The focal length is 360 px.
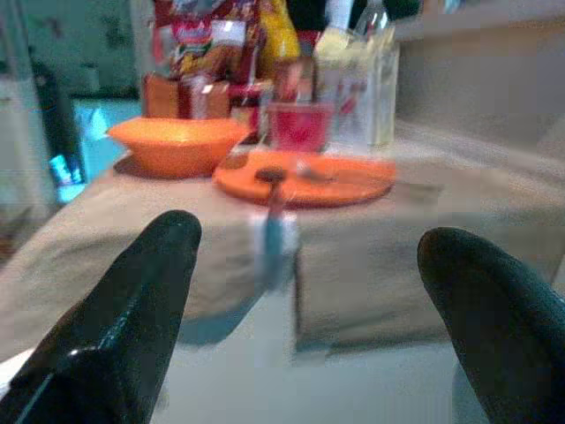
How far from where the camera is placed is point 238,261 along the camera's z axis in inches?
13.37

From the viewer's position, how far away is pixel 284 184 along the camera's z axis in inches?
16.79

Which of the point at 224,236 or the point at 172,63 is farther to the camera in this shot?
the point at 172,63

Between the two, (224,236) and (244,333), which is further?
(244,333)

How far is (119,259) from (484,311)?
2.97 inches

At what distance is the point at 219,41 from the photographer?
0.651 meters

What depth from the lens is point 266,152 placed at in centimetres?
54.7

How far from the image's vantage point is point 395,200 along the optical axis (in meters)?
0.394

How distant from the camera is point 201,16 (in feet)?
2.117

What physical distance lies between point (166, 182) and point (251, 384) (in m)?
0.264

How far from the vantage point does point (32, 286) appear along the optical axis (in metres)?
0.292

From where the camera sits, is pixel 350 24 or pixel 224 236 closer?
pixel 224 236

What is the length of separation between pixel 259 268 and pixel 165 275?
27.9 centimetres

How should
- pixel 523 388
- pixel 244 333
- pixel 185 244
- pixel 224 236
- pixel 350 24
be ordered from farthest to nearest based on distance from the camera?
1. pixel 350 24
2. pixel 244 333
3. pixel 224 236
4. pixel 185 244
5. pixel 523 388

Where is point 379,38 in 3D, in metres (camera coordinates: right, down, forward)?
(0.164, -0.313, 0.651)

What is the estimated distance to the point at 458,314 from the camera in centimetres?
8.3

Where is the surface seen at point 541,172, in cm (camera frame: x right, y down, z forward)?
(32.0, -4.9, 45.4)

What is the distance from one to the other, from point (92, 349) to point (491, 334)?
7.3cm

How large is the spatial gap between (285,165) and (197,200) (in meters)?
0.155

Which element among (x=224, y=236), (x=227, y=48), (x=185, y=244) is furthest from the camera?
(x=227, y=48)

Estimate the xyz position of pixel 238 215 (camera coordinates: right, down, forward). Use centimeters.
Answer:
(-4.7, 0.3, 34.3)

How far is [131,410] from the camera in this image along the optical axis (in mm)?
64

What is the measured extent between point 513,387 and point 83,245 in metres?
0.318
